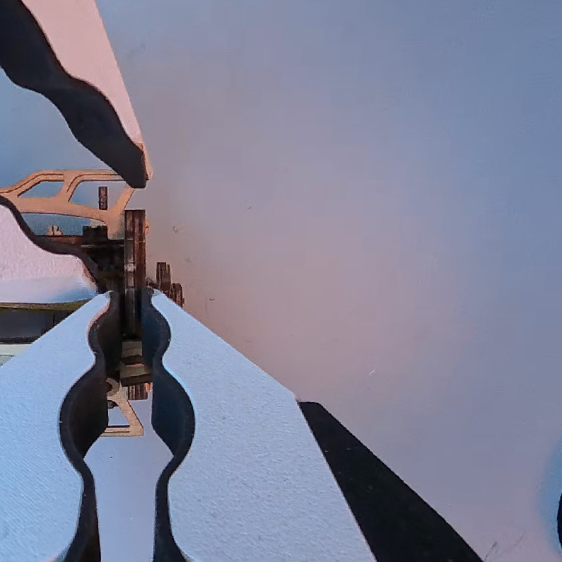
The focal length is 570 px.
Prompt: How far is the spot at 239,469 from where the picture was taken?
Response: About 3 inches

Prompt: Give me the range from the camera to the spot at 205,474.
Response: About 3 inches

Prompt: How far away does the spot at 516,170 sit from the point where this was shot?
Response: About 9 inches

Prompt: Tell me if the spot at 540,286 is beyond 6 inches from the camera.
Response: Yes

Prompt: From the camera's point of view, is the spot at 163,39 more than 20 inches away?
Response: No

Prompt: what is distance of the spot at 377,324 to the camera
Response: About 9 inches

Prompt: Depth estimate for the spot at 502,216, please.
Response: About 9 inches

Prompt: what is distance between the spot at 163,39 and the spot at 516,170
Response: About 5 inches

